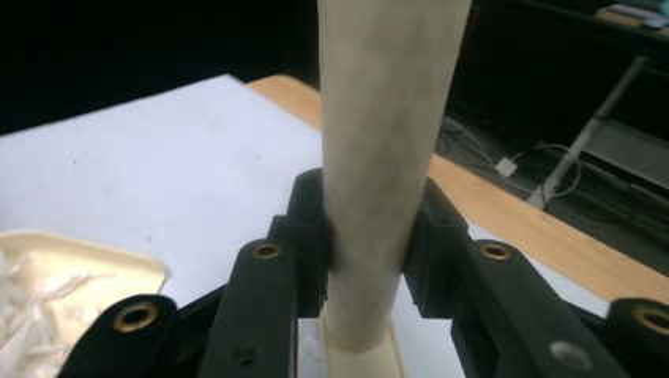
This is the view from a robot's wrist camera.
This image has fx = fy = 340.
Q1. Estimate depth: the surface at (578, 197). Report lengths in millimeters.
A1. Somewhere near 1511 mm.

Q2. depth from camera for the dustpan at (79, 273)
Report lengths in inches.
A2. Roughly 9 in from the viewpoint.

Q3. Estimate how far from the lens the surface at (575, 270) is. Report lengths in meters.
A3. Somewhere near 0.30 m.

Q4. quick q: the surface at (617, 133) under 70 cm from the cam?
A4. No

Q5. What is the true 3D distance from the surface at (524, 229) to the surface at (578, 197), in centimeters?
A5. Somewhere around 148 cm.

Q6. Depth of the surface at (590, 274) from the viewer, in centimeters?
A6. 30 cm.

